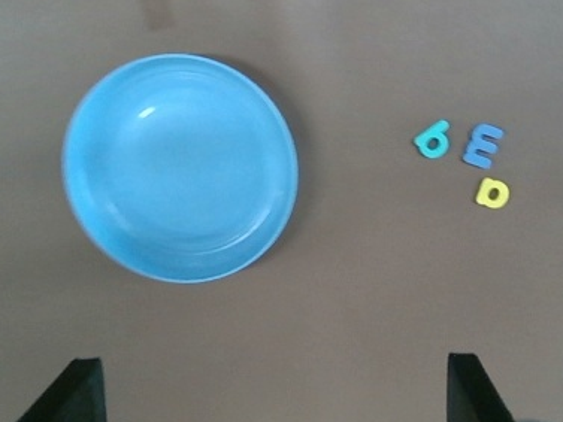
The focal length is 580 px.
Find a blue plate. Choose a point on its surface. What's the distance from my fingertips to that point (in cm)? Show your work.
Where the fingertips would meet: at (279, 366), depth ≈ 16.4 cm
Blue plate: at (179, 157), depth ≈ 50.4 cm
Ahead = object depth - fingertip depth = 50.4 - 16.4 = 34.0 cm
Right of the fingertips ≈ -10.8 cm
Down from the fingertips ≈ -5.5 cm
Straight-line distance = √(ahead² + right² + down²) = √(34.0² + (-10.8)² + (-5.5)²) = 36.1 cm
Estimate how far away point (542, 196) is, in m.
0.51
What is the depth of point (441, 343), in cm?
53.6
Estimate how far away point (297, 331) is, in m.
0.54
